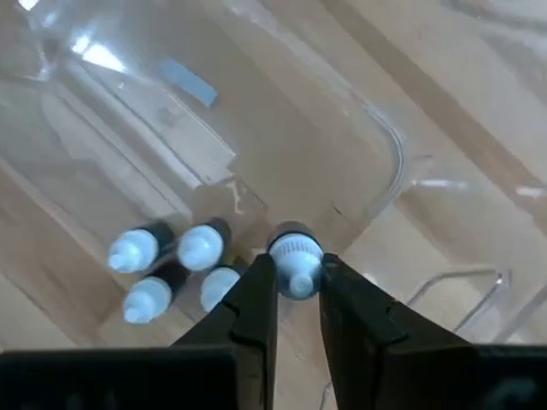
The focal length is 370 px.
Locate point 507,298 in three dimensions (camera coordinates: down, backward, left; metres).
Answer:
(0.049, -0.193, -0.121)

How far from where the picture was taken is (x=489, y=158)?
0.186 metres

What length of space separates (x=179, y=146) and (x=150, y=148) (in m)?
0.015

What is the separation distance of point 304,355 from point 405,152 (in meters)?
0.120

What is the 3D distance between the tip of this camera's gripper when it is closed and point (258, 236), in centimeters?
8.6

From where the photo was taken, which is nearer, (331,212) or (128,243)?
(128,243)

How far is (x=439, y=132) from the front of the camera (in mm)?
186

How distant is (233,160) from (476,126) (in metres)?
0.123

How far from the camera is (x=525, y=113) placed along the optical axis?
18.4 cm

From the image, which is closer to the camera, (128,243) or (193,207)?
(128,243)

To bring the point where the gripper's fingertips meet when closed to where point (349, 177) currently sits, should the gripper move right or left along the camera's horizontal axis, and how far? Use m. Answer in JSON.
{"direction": "right", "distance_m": 0.031}

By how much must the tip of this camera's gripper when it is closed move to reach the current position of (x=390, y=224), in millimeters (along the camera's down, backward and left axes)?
(-9, -82, -52)

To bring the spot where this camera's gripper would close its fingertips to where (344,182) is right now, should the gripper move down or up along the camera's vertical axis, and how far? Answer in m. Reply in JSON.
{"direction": "up", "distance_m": 0.030}

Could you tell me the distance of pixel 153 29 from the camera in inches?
7.30

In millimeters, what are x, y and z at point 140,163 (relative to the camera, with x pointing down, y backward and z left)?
(-22, -192, 70)

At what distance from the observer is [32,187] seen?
195mm

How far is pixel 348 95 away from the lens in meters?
0.186

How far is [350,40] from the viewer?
0.602 ft

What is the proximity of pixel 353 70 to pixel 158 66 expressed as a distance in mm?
99

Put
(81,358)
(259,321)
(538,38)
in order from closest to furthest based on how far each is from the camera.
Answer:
(81,358), (259,321), (538,38)

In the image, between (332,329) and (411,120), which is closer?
(332,329)

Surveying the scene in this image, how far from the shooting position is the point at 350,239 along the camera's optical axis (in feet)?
0.633

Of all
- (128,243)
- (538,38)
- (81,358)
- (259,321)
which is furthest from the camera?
(538,38)

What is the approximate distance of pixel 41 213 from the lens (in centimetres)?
19.6

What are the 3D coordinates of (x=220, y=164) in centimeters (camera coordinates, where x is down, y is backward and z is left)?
(-2.1, -19.1, 2.8)

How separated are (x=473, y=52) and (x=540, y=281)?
0.121 m

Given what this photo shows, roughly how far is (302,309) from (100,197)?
0.123 meters
